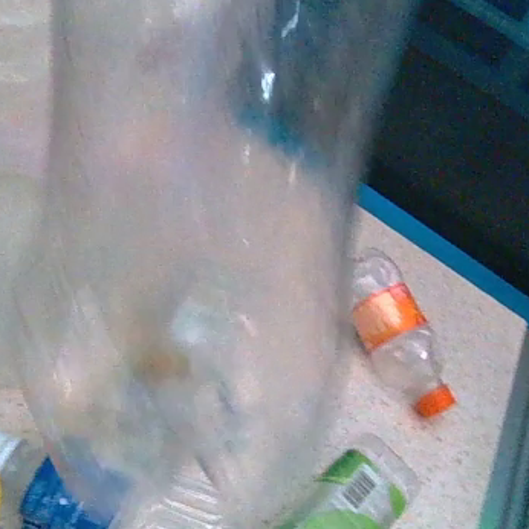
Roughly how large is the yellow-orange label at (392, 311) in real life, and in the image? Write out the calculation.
Real size ≈ 5.8 cm
Edge pixels: (356, 330), (415, 301)
Apparent size = √((415 - 356)² + (330 - 301)²) = 66 px
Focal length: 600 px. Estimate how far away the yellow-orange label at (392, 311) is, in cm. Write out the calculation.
Distance = focal length × real size / apparent size = 600 × 5.8 / 66 = 52.7 cm
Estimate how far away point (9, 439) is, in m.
0.336
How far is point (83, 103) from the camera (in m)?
0.215
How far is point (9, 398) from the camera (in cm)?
38.8
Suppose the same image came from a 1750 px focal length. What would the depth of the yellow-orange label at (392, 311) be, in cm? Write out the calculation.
Distance = focal length × real size / apparent size = 1750 × 5.8 / 66 = 153.8 cm
